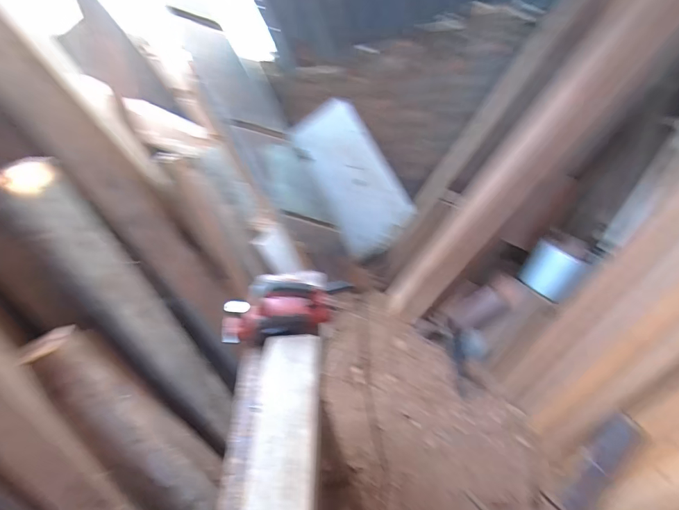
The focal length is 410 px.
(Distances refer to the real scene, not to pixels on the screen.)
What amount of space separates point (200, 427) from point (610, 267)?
1.258 m

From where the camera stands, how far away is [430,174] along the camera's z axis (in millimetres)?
1707

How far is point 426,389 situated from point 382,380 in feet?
0.565

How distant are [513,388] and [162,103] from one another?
1.599 metres

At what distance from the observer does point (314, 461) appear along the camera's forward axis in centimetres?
76.4

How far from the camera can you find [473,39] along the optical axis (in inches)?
57.47

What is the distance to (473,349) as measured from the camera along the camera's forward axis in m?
1.553

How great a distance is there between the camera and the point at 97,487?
2.468 feet

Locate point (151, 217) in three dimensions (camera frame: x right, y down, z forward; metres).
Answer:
(-0.544, -0.110, 1.178)

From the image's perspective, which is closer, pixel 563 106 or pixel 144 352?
pixel 144 352

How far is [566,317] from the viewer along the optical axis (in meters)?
1.302

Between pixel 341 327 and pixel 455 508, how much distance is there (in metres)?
0.722

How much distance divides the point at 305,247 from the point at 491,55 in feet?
3.280

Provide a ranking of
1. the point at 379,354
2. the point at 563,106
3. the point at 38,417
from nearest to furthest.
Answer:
the point at 38,417, the point at 563,106, the point at 379,354

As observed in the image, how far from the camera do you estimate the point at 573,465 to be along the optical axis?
1.234m

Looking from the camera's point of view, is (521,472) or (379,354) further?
(379,354)

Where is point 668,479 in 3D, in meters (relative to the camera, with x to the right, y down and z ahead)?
(0.822, 0.560, 1.014)

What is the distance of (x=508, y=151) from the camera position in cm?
138.2

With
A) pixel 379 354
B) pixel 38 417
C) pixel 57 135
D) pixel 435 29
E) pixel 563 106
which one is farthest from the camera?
pixel 379 354

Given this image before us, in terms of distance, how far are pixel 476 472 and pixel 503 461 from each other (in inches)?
3.74

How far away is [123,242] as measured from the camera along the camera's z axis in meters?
1.023

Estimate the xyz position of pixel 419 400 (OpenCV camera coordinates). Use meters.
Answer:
(0.301, 0.546, 1.526)

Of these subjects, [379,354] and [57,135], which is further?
[379,354]
